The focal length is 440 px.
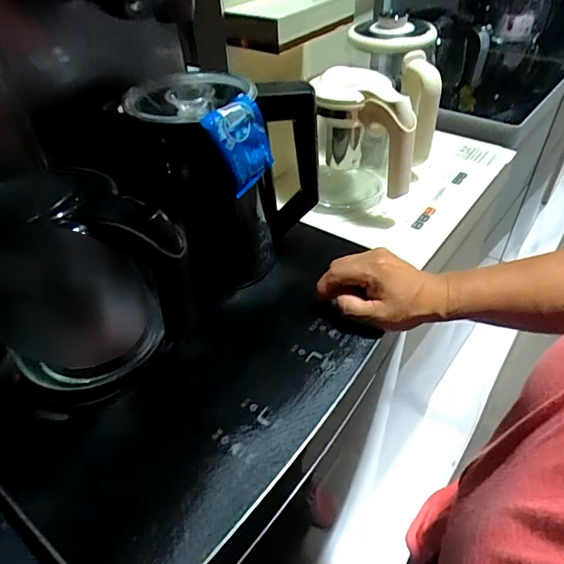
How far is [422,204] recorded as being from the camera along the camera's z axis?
63.2cm

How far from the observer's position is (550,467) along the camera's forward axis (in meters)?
0.214

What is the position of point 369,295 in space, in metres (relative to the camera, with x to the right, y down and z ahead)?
(0.080, 0.012, 0.404)

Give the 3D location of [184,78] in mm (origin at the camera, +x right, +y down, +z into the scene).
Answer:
(-94, -196, 428)

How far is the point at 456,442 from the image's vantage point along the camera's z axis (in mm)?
1332

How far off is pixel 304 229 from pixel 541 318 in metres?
0.262

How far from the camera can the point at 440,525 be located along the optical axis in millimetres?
383

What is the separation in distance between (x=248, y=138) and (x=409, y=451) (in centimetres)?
119.0

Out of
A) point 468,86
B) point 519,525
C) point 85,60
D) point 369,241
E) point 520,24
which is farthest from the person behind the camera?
point 520,24

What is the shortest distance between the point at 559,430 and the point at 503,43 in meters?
1.319

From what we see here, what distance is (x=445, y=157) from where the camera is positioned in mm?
747

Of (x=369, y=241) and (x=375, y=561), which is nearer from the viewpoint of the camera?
(x=369, y=241)

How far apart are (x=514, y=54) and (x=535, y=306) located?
3.801 ft

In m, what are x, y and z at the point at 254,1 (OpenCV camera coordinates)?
(-0.033, -0.333, 0.527)

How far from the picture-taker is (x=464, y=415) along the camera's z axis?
133.2 centimetres

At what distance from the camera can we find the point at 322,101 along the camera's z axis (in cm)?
52.7

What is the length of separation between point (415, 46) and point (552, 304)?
16.79 inches

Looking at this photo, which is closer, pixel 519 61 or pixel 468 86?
pixel 468 86

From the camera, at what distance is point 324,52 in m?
0.665

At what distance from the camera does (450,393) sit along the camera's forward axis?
1.317 m

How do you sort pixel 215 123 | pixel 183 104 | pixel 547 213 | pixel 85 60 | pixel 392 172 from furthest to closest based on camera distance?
pixel 547 213, pixel 392 172, pixel 85 60, pixel 183 104, pixel 215 123

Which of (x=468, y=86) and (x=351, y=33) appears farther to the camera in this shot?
(x=468, y=86)

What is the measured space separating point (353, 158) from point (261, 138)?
0.344 meters
